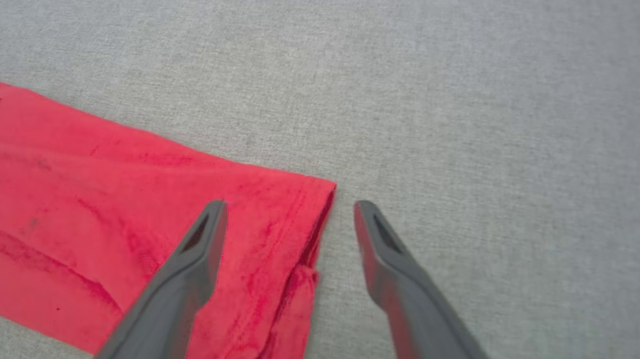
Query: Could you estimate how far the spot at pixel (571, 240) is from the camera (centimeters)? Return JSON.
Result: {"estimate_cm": 18.3}
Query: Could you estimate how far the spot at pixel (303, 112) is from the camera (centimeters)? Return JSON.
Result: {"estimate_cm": 21.3}
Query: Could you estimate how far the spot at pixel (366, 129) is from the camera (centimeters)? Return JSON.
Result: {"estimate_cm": 20.8}
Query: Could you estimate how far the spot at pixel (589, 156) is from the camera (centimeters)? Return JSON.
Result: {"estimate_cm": 20.3}
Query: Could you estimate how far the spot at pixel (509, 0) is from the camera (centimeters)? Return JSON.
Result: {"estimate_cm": 26.2}
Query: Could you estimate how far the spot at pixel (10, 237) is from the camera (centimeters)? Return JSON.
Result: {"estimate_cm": 17.6}
